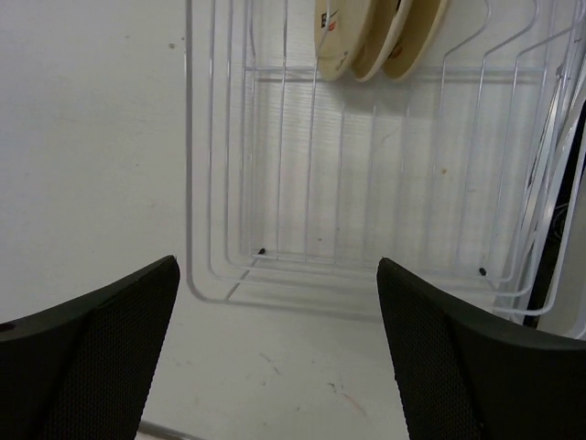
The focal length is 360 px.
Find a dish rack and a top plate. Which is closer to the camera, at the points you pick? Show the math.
Dish rack: at (432, 171), depth ≈ 36.1 cm
Top plate: at (351, 16), depth ≈ 27.7 cm
Compare the depths: 27.7 < 36.1
Closer to the camera: top plate
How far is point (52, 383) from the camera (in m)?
0.070
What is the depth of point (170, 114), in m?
0.406
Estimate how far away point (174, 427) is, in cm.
48.2
